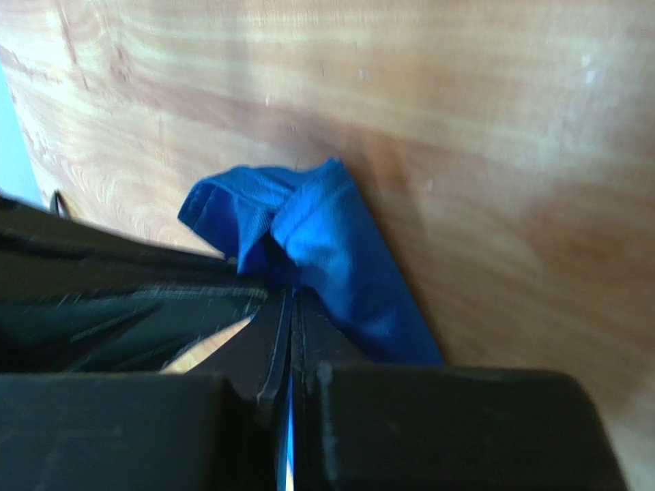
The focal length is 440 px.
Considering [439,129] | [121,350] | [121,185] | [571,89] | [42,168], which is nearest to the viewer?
[571,89]

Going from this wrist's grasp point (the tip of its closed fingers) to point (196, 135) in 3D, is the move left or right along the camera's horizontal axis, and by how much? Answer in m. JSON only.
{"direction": "left", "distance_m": 0.044}

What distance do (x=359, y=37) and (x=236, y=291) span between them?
7.7 centimetres

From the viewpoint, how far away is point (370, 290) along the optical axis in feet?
0.376

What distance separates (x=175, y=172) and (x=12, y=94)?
443 millimetres

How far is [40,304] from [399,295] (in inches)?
3.50

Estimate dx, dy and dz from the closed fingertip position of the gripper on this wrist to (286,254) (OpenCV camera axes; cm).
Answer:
(0.1, -1.4, -1.7)

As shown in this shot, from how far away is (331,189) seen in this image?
11.7cm

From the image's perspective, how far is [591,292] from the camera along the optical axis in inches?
3.48

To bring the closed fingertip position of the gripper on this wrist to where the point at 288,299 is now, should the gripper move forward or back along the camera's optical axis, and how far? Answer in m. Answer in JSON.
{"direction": "back", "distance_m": 0.021}

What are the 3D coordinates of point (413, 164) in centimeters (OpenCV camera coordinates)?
(2.1, -2.0, 10.9)

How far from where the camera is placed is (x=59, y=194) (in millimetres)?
469

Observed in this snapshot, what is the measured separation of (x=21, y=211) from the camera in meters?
0.111

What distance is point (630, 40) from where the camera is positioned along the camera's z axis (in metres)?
0.072

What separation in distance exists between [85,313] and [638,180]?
0.415 feet

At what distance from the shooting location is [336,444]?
32 mm

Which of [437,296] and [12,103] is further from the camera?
[12,103]

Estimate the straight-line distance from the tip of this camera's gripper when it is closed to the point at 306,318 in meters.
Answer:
0.040

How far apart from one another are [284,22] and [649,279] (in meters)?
0.108

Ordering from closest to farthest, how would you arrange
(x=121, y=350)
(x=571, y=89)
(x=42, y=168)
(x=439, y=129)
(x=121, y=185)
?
(x=571, y=89), (x=439, y=129), (x=121, y=350), (x=121, y=185), (x=42, y=168)

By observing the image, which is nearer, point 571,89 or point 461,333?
point 571,89

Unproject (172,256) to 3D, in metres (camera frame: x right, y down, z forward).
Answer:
(-0.047, 0.003, 0.130)

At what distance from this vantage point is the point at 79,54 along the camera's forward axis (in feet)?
0.890

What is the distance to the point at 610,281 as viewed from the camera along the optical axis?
3.36 inches

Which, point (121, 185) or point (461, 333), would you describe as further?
point (121, 185)

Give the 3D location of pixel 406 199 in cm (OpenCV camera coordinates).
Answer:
(2.0, -1.2, 11.4)

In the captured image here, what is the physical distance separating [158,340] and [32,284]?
4.3 cm
